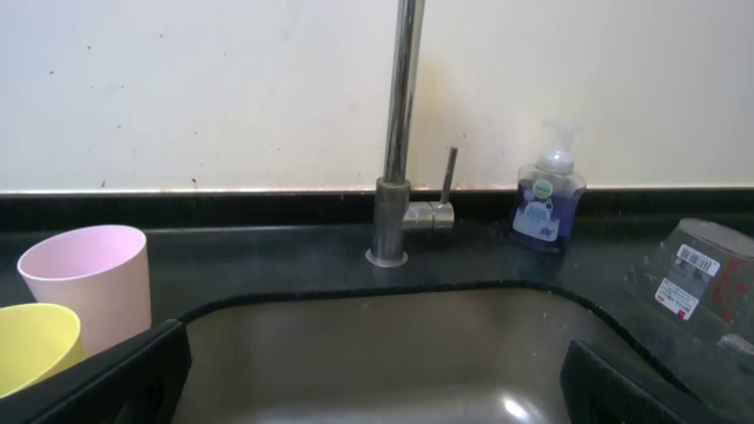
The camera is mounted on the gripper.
Quick one: fingertip distance to the soap bottle?
Options: 4610 mm | 435 mm | 956 mm | 2099 mm
-> 435 mm
How long is a straight line from the fingertips to the pink cup near [66, 263]?
Options: 299 mm | 648 mm
-> 299 mm
How much approach distance remains between the fingertips and the faucet?
Options: 899 mm | 298 mm | 518 mm | 172 mm
-> 298 mm
how far forward must the claw go to be level with the yellow cup near [40, 325]
Options: 89 mm | 51 mm
-> 89 mm
